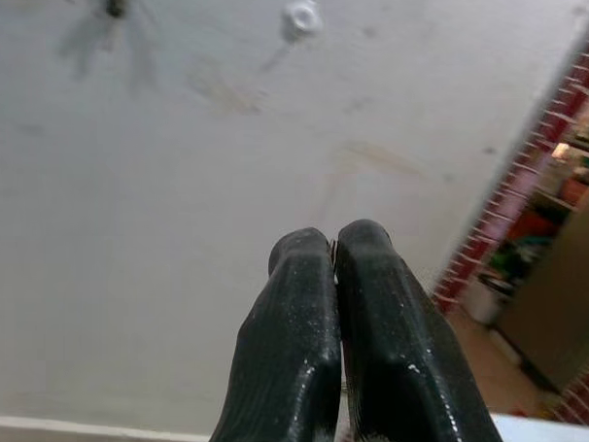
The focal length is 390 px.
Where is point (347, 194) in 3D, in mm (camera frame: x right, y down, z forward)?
(100, -50, 749)

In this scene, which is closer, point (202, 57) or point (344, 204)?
point (202, 57)

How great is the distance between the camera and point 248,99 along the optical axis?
629 millimetres

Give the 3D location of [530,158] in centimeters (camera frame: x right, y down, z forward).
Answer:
(46.0, -12.2, 76.3)

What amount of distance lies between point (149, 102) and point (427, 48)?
1.527 feet

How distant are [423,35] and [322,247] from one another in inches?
26.60

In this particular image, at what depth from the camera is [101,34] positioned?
0.55m

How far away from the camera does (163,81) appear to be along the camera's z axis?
1.947 feet

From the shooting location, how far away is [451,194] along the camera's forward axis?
805 mm

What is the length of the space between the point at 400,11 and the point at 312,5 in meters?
0.15

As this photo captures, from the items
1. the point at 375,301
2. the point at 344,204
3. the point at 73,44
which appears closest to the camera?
the point at 375,301

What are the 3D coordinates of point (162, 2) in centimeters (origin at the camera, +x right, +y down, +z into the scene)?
(-18.6, -30.9, 54.9)

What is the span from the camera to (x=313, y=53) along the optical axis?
2.029ft

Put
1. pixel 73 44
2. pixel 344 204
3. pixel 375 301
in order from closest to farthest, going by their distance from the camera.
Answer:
pixel 375 301
pixel 73 44
pixel 344 204

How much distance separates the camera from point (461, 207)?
2.688ft

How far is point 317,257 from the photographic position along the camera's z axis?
0.258 ft

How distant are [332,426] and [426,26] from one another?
70.8 cm

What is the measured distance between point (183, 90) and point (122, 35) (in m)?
0.11

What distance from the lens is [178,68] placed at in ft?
1.94

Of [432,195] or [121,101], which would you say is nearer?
[121,101]

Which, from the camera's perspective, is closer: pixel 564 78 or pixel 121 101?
pixel 121 101

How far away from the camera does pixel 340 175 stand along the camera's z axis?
2.384 ft

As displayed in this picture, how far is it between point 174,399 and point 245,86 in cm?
67.2
